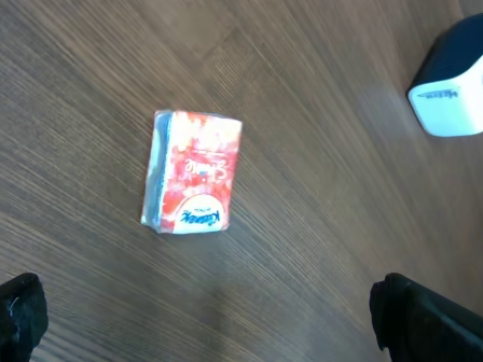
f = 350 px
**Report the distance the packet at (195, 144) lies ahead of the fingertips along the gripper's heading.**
12.5 centimeters

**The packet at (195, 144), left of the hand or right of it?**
Left

